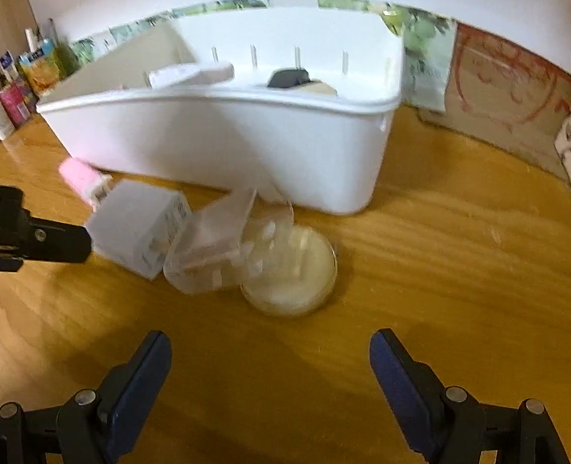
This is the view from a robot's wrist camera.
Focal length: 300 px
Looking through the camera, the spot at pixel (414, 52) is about 27.5 centimeters away.
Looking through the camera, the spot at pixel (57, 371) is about 13.3 centimeters away.
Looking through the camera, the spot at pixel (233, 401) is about 12.7 centimeters away.
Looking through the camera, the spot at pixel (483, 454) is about 9.6 centimeters away.
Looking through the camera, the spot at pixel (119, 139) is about 19.8 centimeters away.
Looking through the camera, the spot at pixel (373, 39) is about 27.9 centimeters away.
